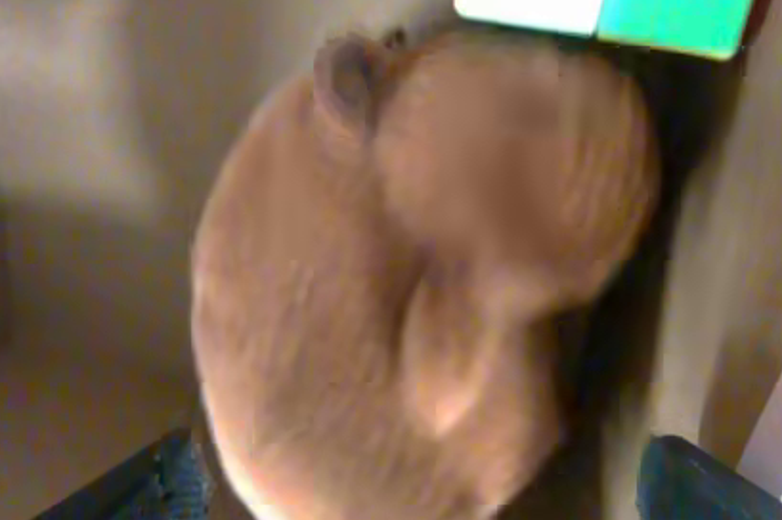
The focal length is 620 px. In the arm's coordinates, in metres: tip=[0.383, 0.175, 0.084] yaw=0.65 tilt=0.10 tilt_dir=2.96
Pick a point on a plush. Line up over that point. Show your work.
Plush: pixel (419, 278)
Where the gripper would land: (435, 404)
Offset right in the picture ≈ -0.004 m
Offset up in the picture ≈ 0.021 m
Picture right, in the arm's axes = (cos(yaw), sin(yaw)) = (cos(0.65), sin(0.65)) = (0.796, 0.605)
Picture up, in the arm's axes = (-sin(yaw), cos(yaw)) = (-0.605, 0.796)
Move = offset right · picture right + offset up · picture up = -0.004 · (0.796, 0.605) + 0.021 · (-0.605, 0.796) = (-0.016, 0.014) m
Target = tip + move = (0.383, 0.175) + (-0.016, 0.014) = (0.367, 0.189) m
Distance to move = √((-0.016)² + 0.014²) = 0.021 m
Lined up already (within 0.02 m)? 0.021 ≥ 0.02, so no
